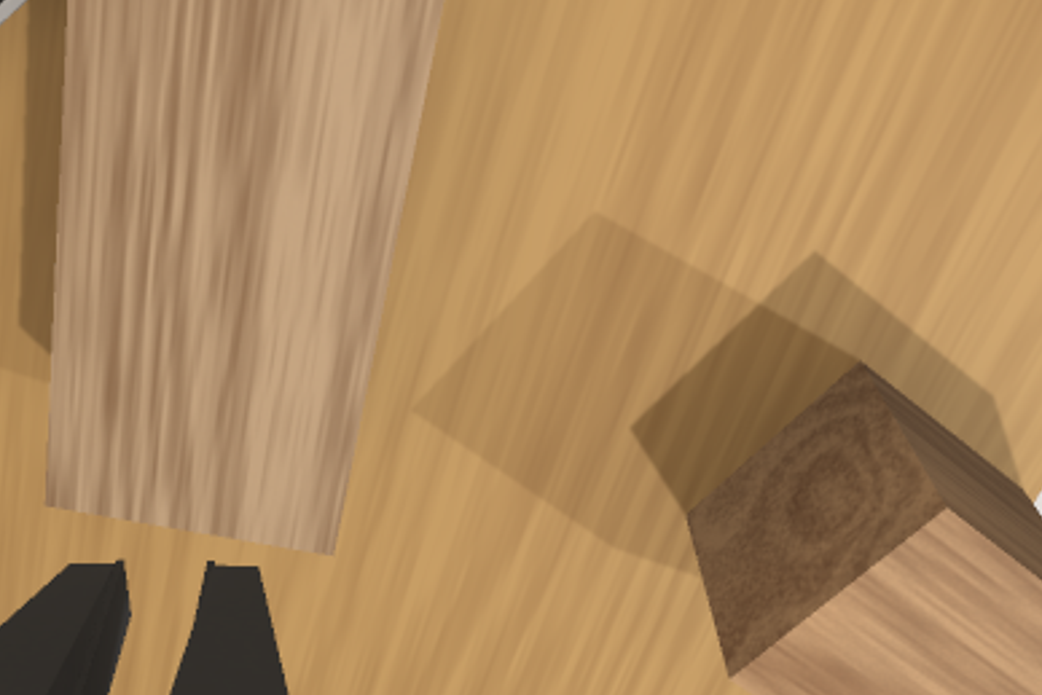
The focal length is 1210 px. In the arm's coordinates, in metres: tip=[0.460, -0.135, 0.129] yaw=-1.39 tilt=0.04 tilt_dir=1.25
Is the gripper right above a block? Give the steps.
Block: at (243, 81)
Going straight down, the gripper lands at: (301, 181)
Gap right in the picture: about -0.007 m
Gap up in the picture: about 0.015 m
Picture right, in the arm's axes = (cos(yaw), sin(yaw)) = (cos(-1.39), sin(-1.39)) = (0.180, -0.984)
Picture up, in the arm's axes = (-sin(yaw), cos(yaw)) = (0.984, 0.180)
Move = gap right * picture right + gap up * picture up = -0.007 * (0.180, -0.984) + 0.015 * (0.984, 0.180) = (0.013, 0.010) m
Goal = tip + move = (0.460, -0.135) + (0.013, 0.010) = (0.473, -0.125) m
Distance to move = sqrt(0.013^2 + 0.010^2) = 0.016 m
Lined up (within 0.02 m)? 0.016 < 0.02, so yes
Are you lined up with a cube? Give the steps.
Cube: at (895, 589)
Going straight down, the gripper lands at: (301, 181)
Gap right in the picture: about 0.095 m
Gap up in the picture: about -0.063 m
Picture right, in the arm's axes = (cos(yaw), sin(yaw)) = (cos(-1.39), sin(-1.39)) = (0.180, -0.984)
Picture up, in the arm's axes = (-sin(yaw), cos(yaw)) = (0.984, 0.180)
Move = gap right * picture right + gap up * picture up = 0.095 * (0.180, -0.984) + (-0.063) * (0.984, 0.180) = (-0.045, -0.105) m
Goal = tip + move = (0.460, -0.135) + (-0.045, -0.105) = (0.415, -0.240) m
Distance to move = sqrt((-0.045)^2 + (-0.105)^2) = 0.114 m
Lined up (within 0.02 m)? 0.114 >= 0.02, so no
